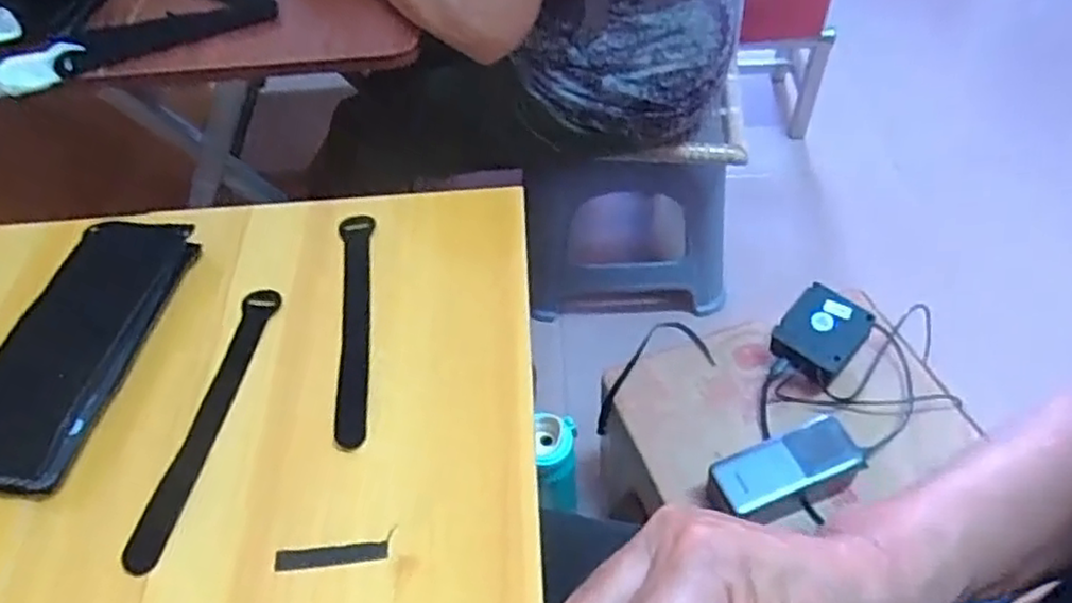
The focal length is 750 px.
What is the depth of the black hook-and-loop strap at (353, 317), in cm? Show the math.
Endpoints: (356, 216), (352, 450)
True span ≈ 15.9 cm
Span in the image = √((356 - 352)² + (450 - 216)²) = 234 px
Distance from the camera = focal length × true span / span in the image = 750 × 15.9 / 234 = 51.0 cm
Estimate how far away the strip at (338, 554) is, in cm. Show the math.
Endpoints: (275, 562), (388, 551)
True span ≈ 6.2 cm
Span in the image = √((388 - 275)² + (562 - 551)²) = 114 px
Distance from the camera = focal length × true span / span in the image = 750 × 6.2 / 114 = 40.8 cm
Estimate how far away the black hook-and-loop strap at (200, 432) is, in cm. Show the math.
Endpoints: (268, 290), (132, 575)
True span ≈ 19.9 cm
Span in the image = √((268 - 132)² + (575 - 290)²) = 316 px
Distance from the camera = focal length × true span / span in the image = 750 × 19.9 / 316 = 47.2 cm
